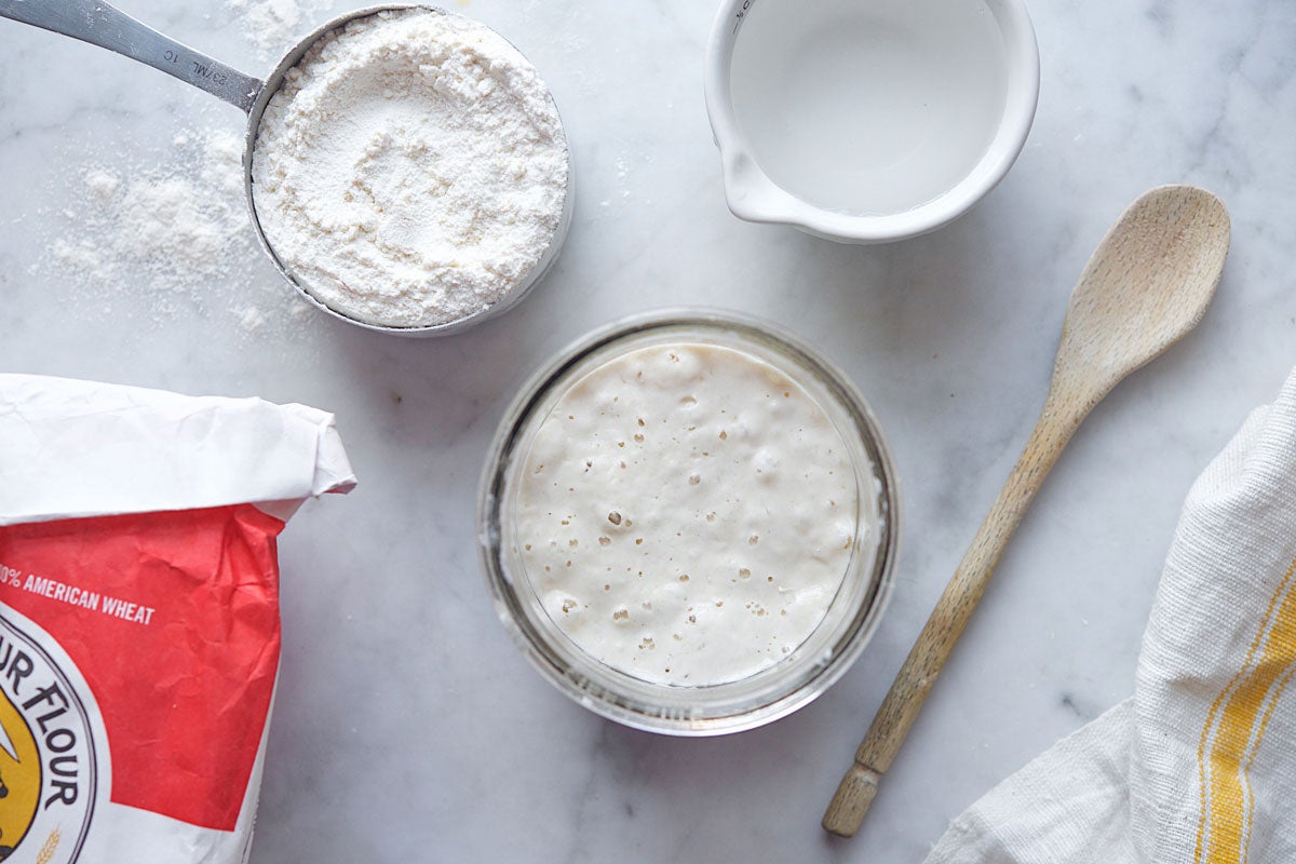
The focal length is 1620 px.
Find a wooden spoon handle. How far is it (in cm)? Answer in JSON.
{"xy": [947, 622], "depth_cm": 43.6}
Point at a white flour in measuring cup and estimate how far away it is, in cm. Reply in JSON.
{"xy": [410, 170], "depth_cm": 42.5}
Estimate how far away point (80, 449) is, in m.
0.406
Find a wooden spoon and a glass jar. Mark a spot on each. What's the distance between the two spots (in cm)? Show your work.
Wooden spoon: pixel (1088, 368), depth: about 44.0 cm
Glass jar: pixel (712, 697), depth: about 40.1 cm
Difference across the image: about 13.3 cm
Depth difference = 44.0 - 40.1 = 3.9 cm
Straight-line distance = sqrt(difference across the image^2 + depth difference^2) = sqrt(13.3^2 + 3.9^2) = 13.9 cm
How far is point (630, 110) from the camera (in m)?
0.452
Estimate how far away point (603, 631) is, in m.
0.408
